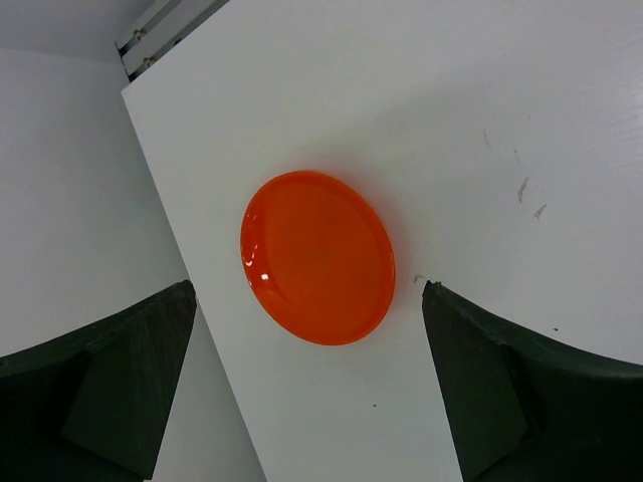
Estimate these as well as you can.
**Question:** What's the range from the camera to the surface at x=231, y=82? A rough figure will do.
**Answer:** The camera is 0.35 metres from the surface at x=231, y=82.

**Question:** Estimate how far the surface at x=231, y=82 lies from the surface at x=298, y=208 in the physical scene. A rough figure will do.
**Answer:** Around 0.13 metres.

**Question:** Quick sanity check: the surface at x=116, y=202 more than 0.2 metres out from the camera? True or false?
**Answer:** true

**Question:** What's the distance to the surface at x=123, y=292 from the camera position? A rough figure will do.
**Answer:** About 0.47 metres.

